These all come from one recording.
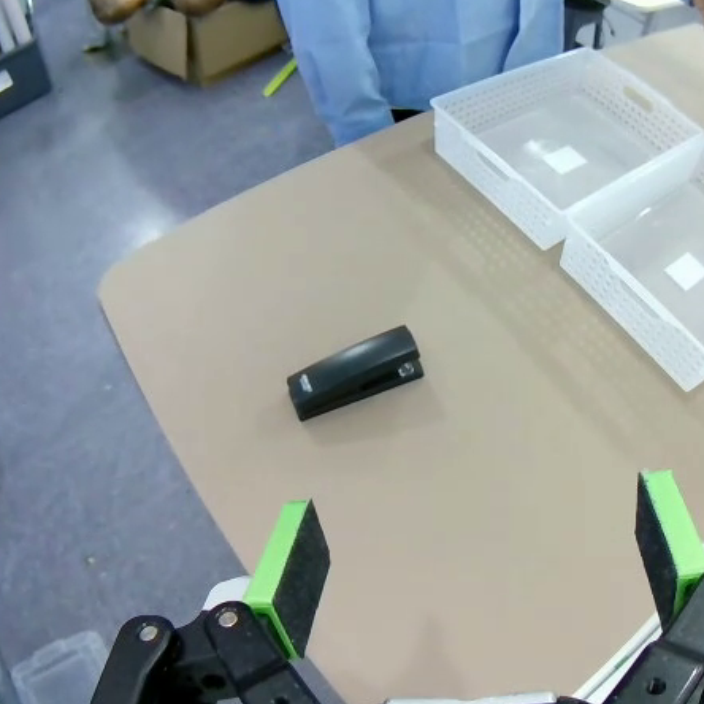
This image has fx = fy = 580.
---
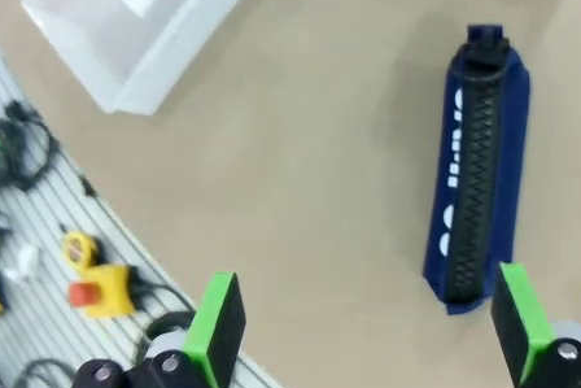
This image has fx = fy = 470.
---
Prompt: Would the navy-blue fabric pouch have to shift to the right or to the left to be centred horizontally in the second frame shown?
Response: left

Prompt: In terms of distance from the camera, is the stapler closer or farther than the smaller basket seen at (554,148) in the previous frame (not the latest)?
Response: closer

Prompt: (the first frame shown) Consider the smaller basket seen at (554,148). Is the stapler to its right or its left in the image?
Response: left

